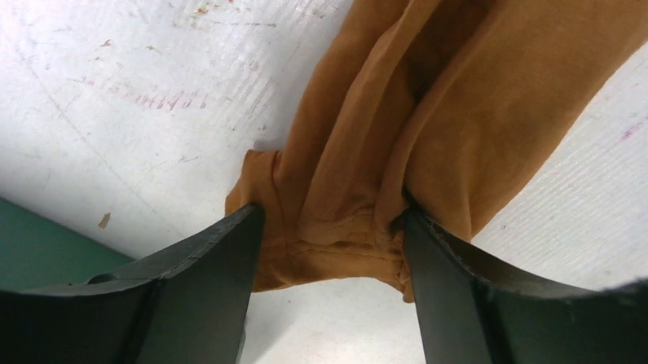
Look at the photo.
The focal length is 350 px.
What is the forward (approach-axis) distance from the jaw tips to the fabric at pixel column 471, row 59, in mm? Answer in JSON. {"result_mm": 18}
How far left or right of the fingertips is the fabric, in mm? Answer in JSON. Count right as positive. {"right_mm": 46}
